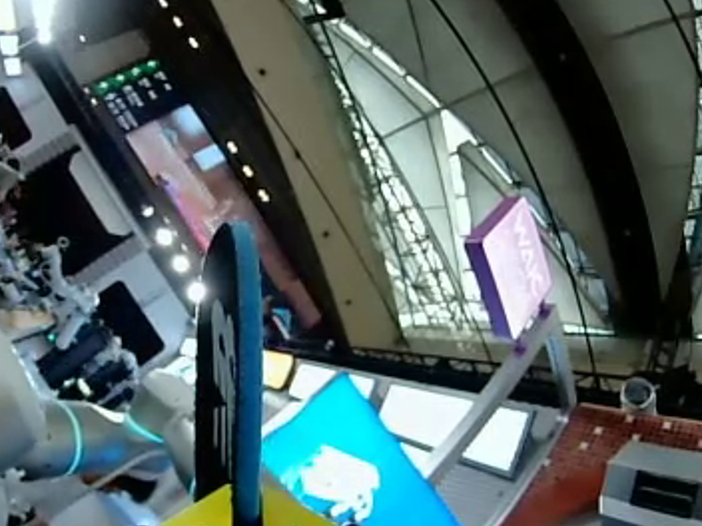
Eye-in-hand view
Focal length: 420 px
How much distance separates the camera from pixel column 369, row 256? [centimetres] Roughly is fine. I'd say 643 cm.
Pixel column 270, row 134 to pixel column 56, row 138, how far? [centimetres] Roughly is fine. About 314 cm apart.
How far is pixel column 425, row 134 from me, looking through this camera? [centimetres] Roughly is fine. 499 cm or so.
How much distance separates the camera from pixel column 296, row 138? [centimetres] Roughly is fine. It's roughly 579 cm from the lens.
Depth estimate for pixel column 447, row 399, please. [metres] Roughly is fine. Looks like 3.45 m.
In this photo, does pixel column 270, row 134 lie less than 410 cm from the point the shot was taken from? nope
